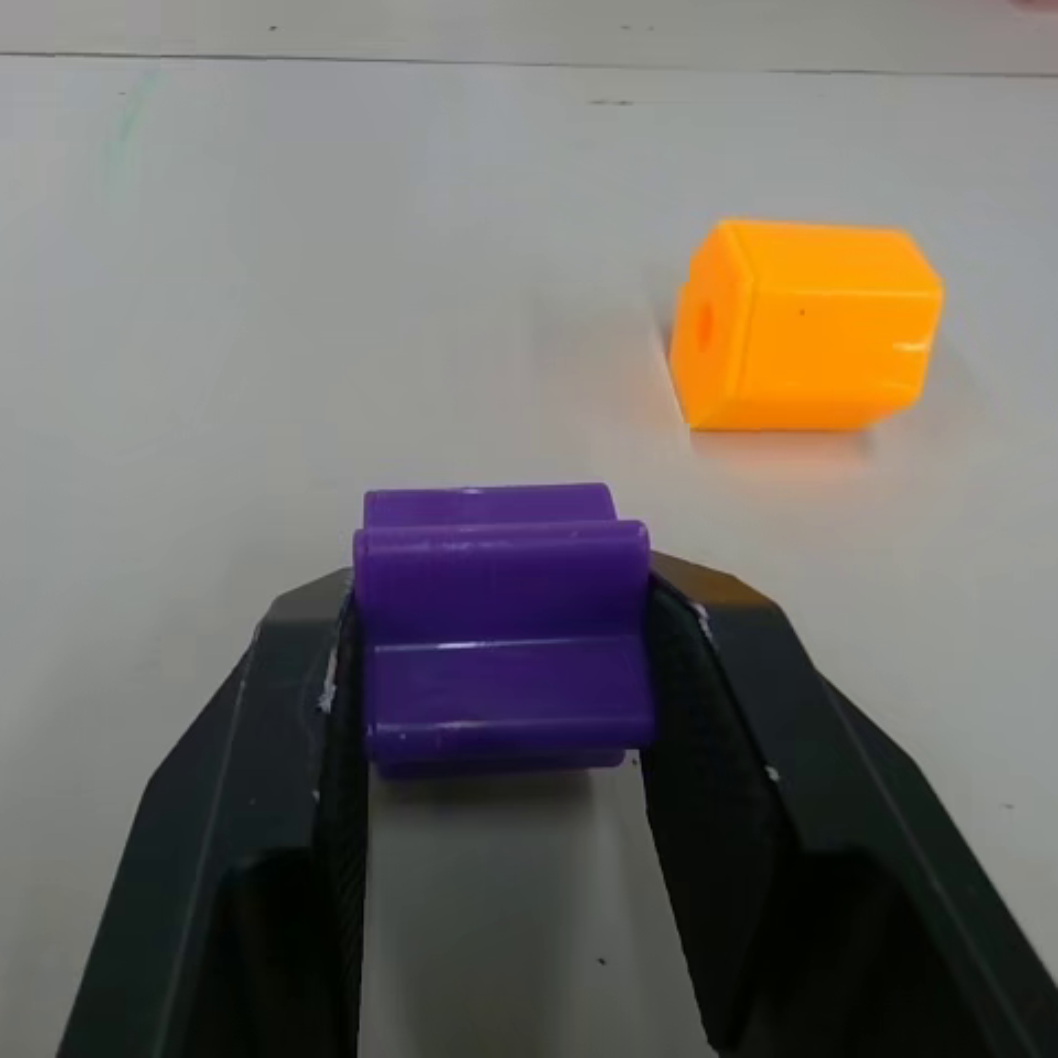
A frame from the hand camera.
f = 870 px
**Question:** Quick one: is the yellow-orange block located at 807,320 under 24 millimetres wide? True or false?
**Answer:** False

